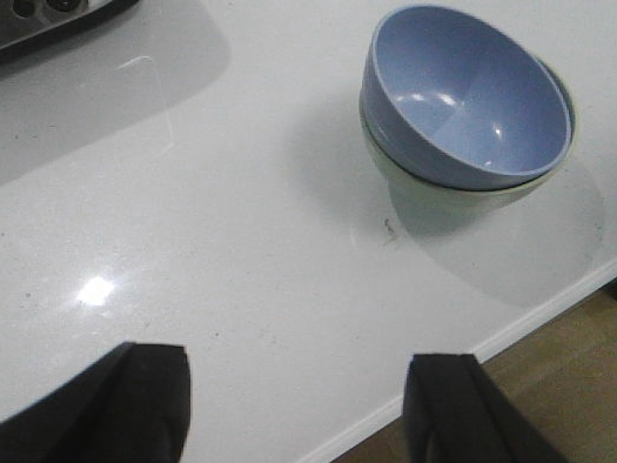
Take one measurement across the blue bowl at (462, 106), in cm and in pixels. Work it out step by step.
True span ≈ 13.1 cm
Edge pixels: (366, 70), (570, 138)
Span in pixels = sqrt((570 - 366)^2 + (138 - 70)^2) = 215 px
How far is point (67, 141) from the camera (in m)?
0.426
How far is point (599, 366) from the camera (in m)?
1.120
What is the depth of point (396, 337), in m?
0.350
